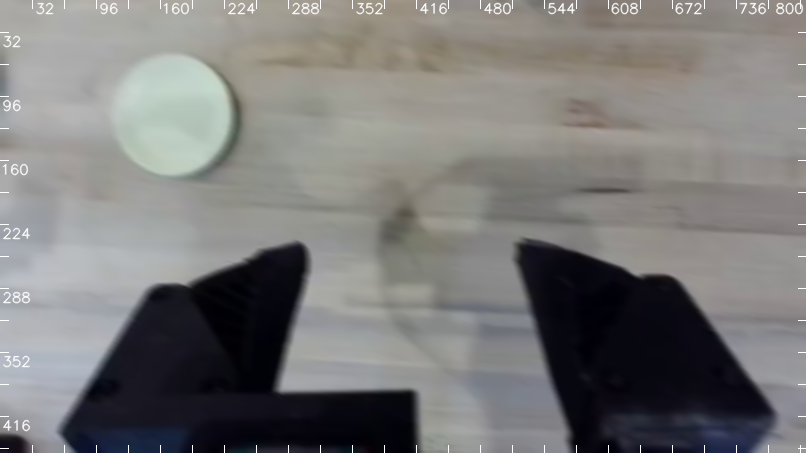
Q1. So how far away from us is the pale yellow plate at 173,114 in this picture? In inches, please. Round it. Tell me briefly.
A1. I'd say 17 inches.

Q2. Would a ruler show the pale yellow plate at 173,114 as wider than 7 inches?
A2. Nope.

